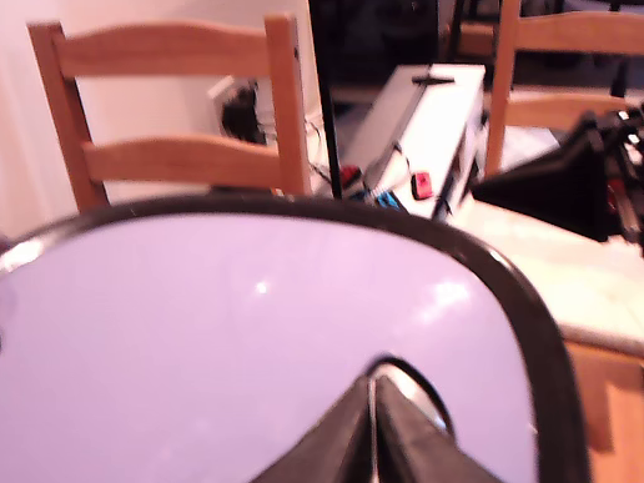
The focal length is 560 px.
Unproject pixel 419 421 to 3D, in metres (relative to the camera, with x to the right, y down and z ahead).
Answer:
(0.018, 0.034, 0.104)

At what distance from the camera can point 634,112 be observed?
346 millimetres

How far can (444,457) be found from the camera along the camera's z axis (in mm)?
90

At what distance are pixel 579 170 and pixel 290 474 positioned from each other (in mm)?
312

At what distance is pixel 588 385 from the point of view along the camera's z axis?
403 mm

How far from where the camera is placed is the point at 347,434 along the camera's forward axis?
100 millimetres

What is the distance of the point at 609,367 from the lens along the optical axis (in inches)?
16.33

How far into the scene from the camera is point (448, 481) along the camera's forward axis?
0.082 metres

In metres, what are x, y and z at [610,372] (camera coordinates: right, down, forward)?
(0.216, 0.098, 0.411)

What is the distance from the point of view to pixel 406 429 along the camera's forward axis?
0.330 feet

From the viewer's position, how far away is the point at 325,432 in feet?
0.332
